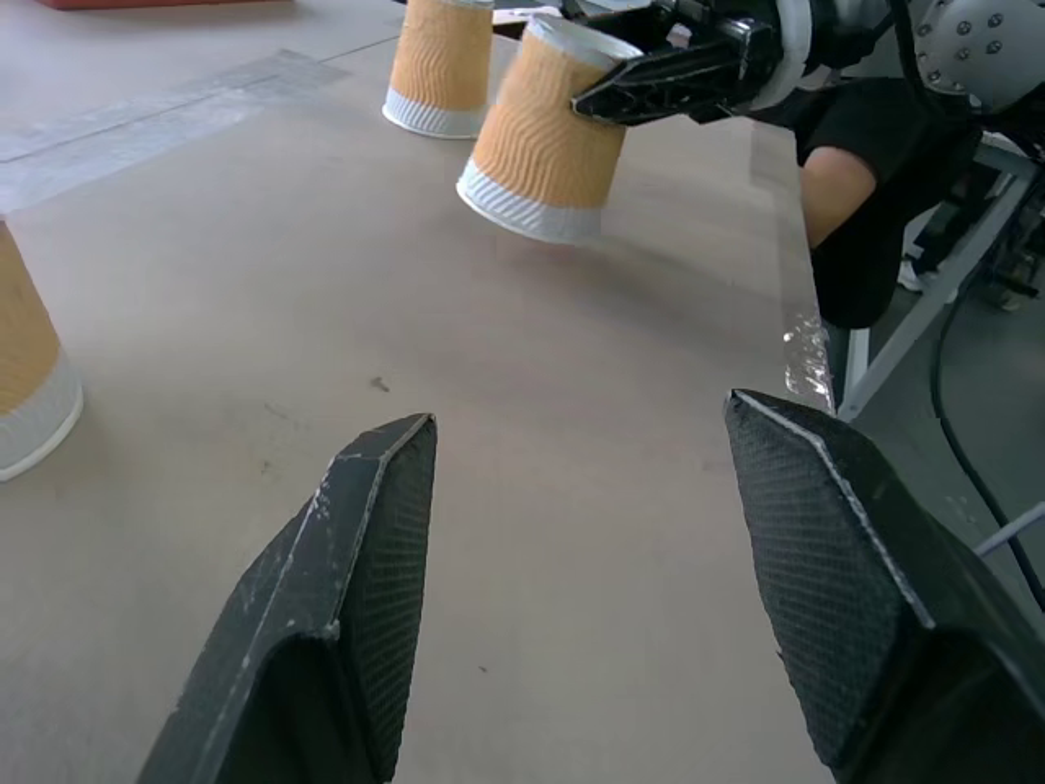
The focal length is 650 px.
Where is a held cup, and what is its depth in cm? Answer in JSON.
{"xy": [546, 139], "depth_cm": 28.1}
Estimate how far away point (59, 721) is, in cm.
13.1
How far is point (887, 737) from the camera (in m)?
0.063
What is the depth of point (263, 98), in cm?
40.6
